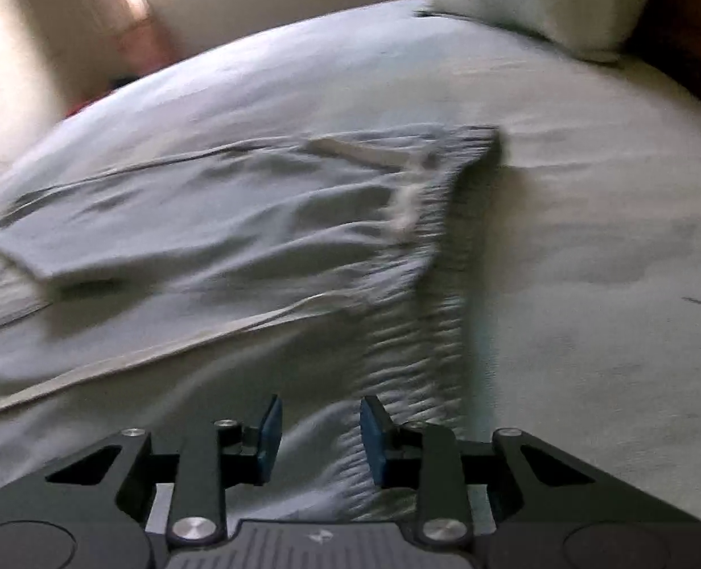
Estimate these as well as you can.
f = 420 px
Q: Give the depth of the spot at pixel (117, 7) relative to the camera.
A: about 2.21 m
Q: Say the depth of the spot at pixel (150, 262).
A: about 0.30 m
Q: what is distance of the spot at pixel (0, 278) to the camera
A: about 0.44 m
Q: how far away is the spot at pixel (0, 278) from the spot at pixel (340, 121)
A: about 0.49 m
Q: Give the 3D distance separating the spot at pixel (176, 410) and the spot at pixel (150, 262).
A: about 0.14 m
